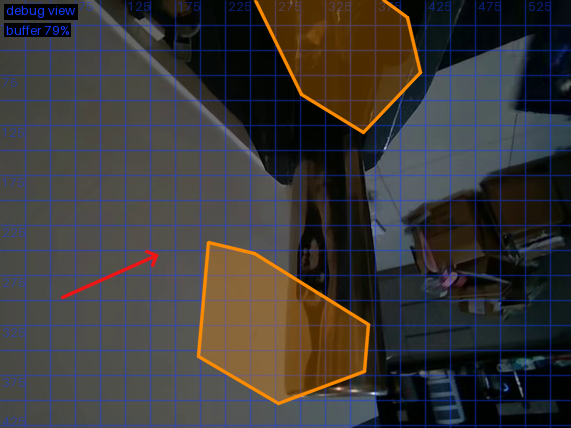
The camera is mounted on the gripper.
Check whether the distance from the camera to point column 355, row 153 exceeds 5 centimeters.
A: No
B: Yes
B
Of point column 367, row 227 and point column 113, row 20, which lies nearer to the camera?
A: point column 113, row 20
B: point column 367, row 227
B
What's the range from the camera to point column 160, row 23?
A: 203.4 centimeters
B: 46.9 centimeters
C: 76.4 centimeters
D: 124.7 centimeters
C
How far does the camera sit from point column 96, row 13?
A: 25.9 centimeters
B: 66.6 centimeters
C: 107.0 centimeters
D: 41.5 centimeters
B
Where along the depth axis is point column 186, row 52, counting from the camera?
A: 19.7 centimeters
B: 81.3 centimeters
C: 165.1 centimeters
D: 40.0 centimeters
B
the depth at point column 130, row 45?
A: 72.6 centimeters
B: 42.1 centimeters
A
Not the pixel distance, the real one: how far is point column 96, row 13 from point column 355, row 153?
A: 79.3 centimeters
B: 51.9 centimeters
A
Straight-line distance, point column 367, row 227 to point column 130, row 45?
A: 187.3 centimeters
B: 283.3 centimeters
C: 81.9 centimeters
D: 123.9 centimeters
C
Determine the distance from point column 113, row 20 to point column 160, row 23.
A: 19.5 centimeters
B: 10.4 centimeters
B
